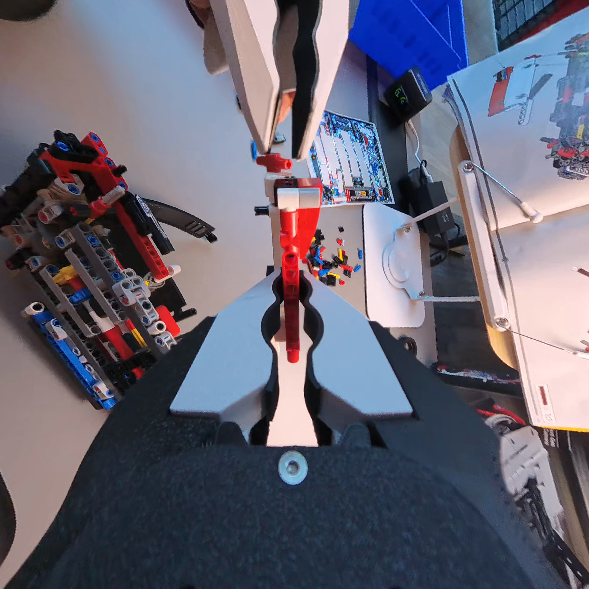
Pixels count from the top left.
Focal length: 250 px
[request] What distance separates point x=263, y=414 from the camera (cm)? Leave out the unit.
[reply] 7.4
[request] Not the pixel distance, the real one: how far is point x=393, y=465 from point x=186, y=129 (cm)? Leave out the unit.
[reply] 35.5
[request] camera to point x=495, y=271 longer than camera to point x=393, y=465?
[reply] yes
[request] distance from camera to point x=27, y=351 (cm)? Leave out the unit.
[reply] 19.5
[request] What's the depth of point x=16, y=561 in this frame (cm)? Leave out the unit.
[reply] 17.9
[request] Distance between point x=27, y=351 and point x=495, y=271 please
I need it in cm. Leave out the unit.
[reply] 46.5
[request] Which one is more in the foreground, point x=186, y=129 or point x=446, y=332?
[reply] point x=186, y=129
